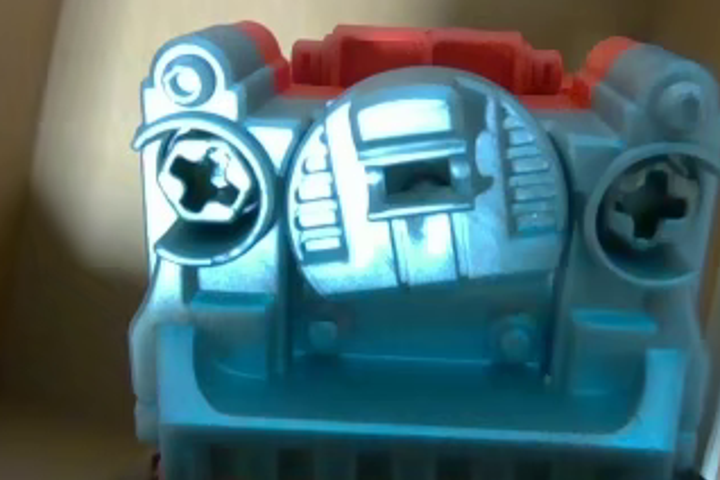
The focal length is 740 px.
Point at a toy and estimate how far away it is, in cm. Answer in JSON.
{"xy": [422, 288], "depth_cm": 7.1}
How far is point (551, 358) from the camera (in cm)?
7.1
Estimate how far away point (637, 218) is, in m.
0.069
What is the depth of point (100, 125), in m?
0.224
